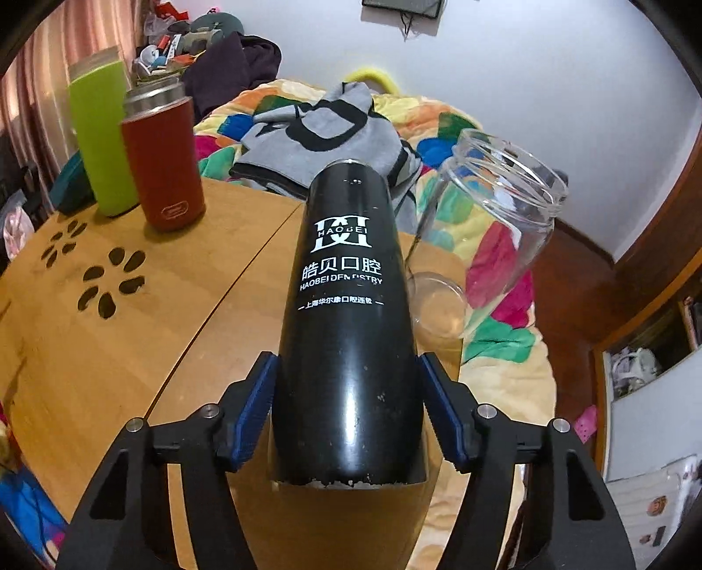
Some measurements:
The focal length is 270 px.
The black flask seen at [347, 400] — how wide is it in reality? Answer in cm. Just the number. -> 5.3
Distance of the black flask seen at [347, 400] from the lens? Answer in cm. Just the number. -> 8.1
